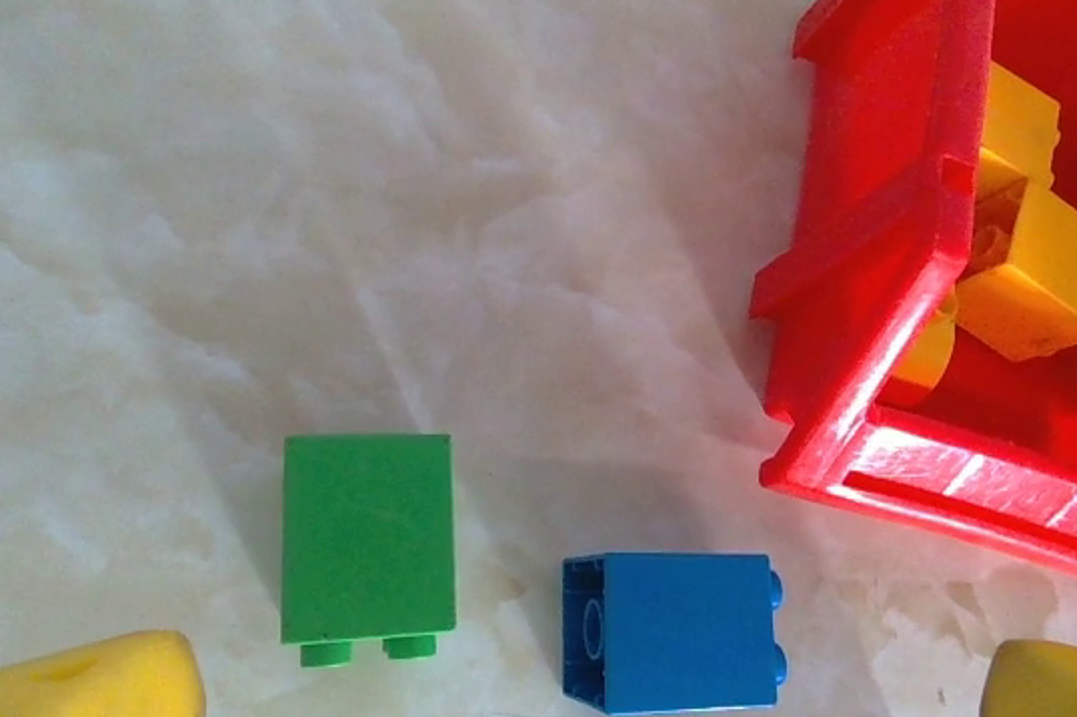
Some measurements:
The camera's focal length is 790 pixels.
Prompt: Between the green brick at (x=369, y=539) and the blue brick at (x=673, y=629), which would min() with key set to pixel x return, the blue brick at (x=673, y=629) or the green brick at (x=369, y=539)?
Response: The green brick.

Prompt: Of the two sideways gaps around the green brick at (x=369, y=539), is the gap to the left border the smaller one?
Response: Yes.

